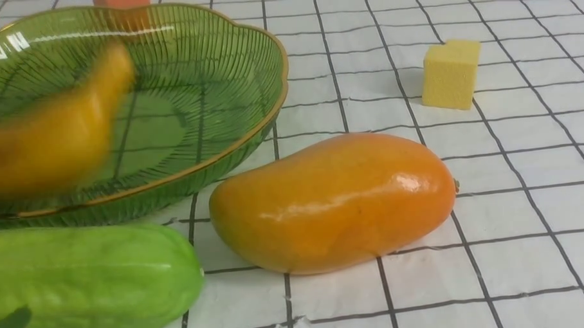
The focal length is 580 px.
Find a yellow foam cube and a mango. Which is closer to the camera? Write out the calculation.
Yellow foam cube: at (450, 71), depth ≈ 40.1 cm
Mango: at (332, 199), depth ≈ 26.7 cm
Compare the depths: 26.7 < 40.1
Closer: mango
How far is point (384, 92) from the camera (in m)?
0.438
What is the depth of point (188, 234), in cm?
31.6
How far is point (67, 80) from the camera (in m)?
0.430
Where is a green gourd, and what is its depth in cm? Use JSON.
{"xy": [74, 282], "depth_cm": 23.7}
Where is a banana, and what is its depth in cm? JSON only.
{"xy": [42, 142], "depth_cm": 31.6}
